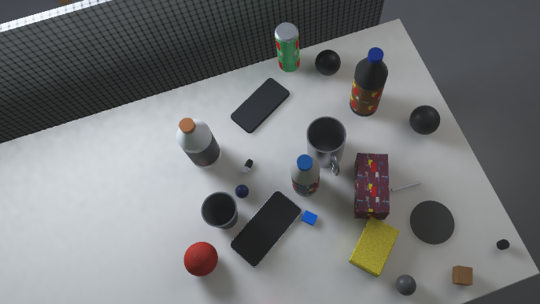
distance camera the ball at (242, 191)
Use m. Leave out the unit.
0.915
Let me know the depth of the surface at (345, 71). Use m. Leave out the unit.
1.031
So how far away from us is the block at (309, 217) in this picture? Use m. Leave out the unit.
0.899
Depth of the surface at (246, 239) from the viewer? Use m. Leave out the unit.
0.900
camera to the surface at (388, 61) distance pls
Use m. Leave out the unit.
1.029
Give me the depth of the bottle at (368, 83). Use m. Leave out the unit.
0.844
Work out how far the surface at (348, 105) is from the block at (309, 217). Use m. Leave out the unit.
0.289
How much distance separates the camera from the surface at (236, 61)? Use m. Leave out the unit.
1.205
